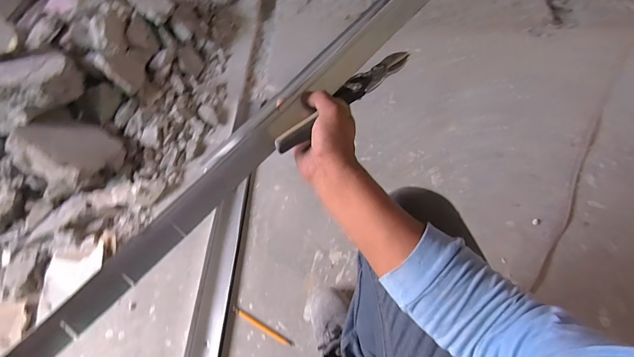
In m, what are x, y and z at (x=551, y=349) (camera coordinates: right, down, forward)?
(0.187, 0.136, 0.263)

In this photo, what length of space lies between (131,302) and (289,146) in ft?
2.183

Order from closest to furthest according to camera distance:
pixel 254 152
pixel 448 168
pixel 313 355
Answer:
1. pixel 254 152
2. pixel 313 355
3. pixel 448 168

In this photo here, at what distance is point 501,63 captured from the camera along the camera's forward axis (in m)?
1.110

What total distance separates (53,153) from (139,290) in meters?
0.409

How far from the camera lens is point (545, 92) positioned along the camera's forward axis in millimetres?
1010

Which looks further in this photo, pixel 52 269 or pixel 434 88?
pixel 434 88

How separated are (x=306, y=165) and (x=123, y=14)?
98.1cm

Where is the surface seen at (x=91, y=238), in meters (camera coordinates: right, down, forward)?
(-0.560, 0.148, 0.817)

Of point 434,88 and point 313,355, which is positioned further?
point 434,88

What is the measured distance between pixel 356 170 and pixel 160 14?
976mm

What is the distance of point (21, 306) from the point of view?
77.6 cm

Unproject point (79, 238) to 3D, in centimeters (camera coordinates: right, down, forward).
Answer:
(-58.4, 14.7, 81.0)

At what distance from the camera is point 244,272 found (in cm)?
82.6

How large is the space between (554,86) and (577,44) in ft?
0.532

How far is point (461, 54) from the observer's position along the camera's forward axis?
1.180 metres

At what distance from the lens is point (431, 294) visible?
1.110 feet

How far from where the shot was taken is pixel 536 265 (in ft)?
2.616

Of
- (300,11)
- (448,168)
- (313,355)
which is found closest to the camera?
(313,355)

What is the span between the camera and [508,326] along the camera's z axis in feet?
1.009

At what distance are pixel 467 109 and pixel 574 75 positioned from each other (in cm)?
30.8

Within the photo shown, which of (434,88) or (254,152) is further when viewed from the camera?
(434,88)

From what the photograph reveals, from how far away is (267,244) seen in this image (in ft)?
2.811
